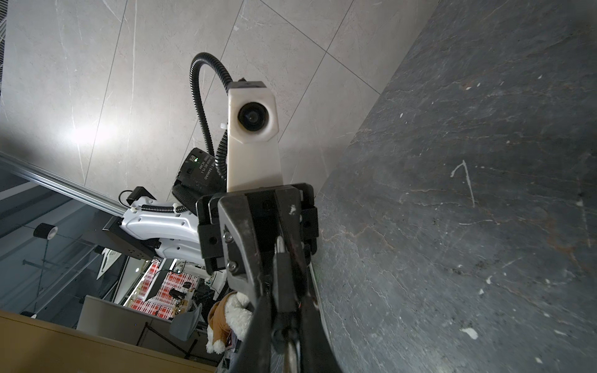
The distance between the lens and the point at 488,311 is 200 mm.
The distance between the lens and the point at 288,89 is 634 mm.
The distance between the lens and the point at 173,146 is 671 mm.
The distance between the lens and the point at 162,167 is 693 mm.
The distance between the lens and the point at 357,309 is 339 mm.
